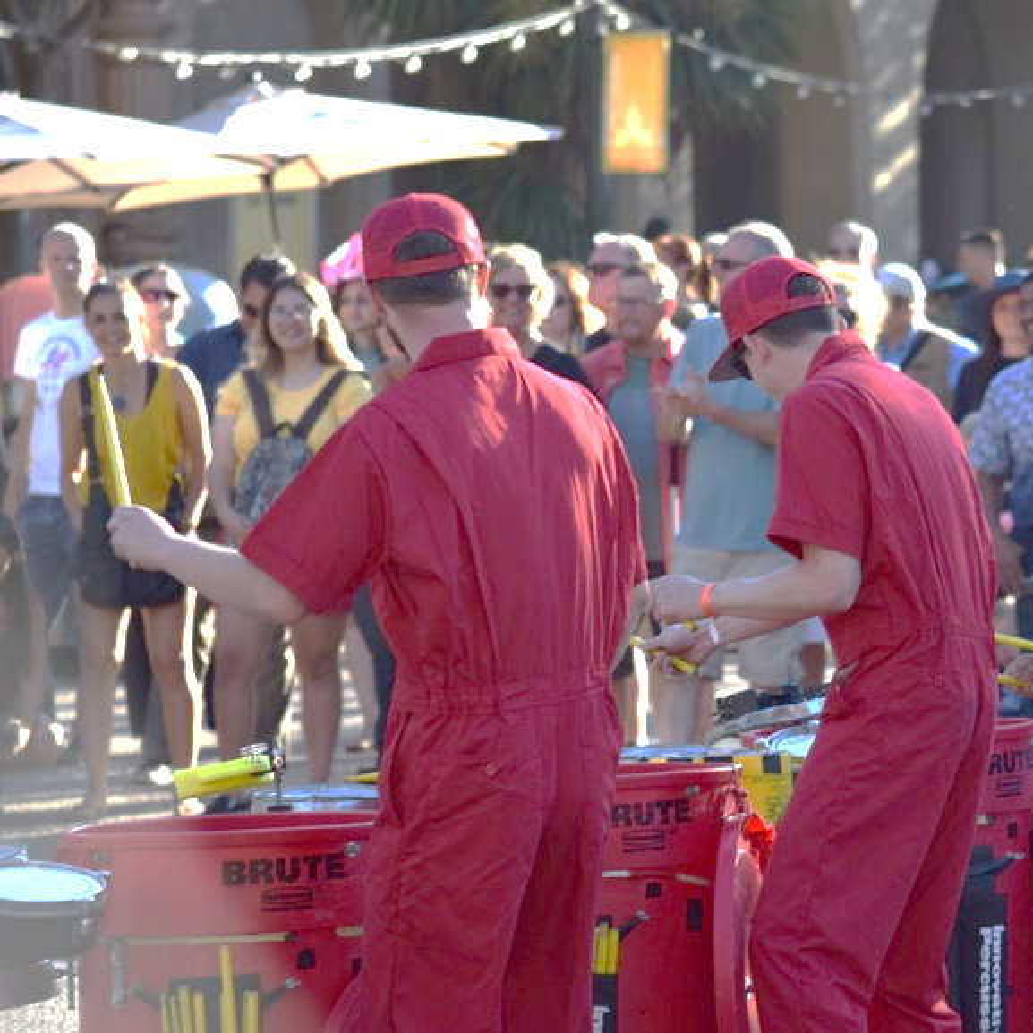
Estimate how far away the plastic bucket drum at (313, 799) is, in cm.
997.7
